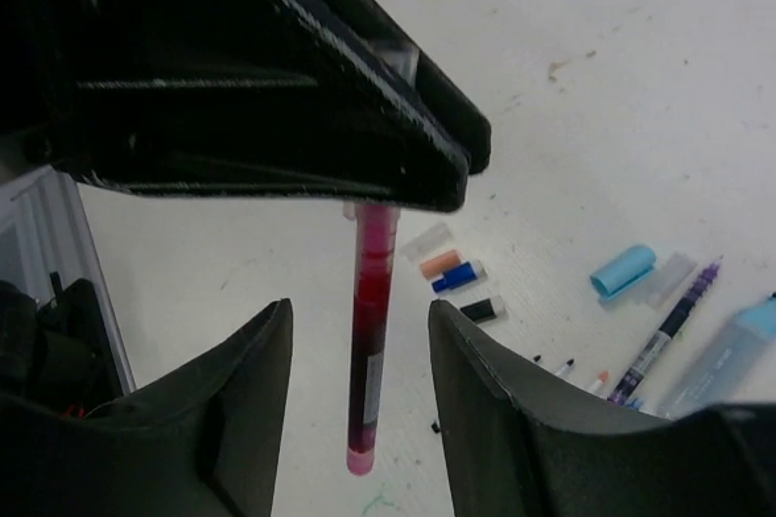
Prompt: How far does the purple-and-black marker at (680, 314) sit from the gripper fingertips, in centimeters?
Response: 26.5 centimeters

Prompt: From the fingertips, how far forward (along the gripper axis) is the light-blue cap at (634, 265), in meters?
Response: 0.110 meters

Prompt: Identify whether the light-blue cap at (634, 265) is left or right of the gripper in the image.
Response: right

